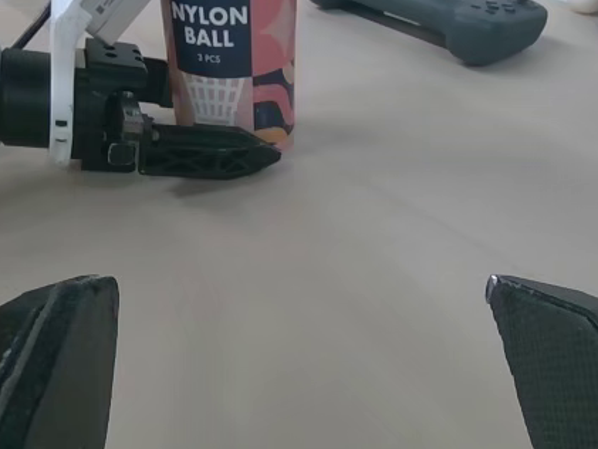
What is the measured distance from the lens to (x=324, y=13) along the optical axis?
528mm

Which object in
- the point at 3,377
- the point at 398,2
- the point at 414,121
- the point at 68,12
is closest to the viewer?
the point at 3,377

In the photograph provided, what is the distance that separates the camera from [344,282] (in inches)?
9.07

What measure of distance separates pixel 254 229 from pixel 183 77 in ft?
0.28

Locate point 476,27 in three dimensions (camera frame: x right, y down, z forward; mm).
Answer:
(127, -142, 411)

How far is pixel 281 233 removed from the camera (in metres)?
0.26

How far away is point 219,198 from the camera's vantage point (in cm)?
28.1

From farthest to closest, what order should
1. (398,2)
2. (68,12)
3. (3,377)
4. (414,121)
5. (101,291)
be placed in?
(398,2) > (414,121) > (68,12) > (101,291) > (3,377)

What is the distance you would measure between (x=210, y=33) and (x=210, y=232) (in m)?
0.09

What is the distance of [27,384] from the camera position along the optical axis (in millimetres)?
58

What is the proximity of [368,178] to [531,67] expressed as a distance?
21.5 cm

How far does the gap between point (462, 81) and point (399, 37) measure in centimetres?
9.7

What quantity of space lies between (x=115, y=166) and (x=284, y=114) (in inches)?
3.76

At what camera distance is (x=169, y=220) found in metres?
0.26

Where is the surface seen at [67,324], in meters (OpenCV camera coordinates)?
(-0.030, 0.013, 0.069)

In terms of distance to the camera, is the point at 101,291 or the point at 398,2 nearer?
the point at 101,291

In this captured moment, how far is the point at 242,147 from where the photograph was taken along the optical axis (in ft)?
0.93

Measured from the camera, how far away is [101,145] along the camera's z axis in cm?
27.1

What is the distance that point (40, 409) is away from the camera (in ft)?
0.19

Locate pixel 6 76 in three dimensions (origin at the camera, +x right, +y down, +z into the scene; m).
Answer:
(-0.139, -0.071, 0.252)

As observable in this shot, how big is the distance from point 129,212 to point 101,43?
0.276ft

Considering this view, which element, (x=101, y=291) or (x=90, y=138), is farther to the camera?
(x=90, y=138)

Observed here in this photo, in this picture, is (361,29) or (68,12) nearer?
(68,12)
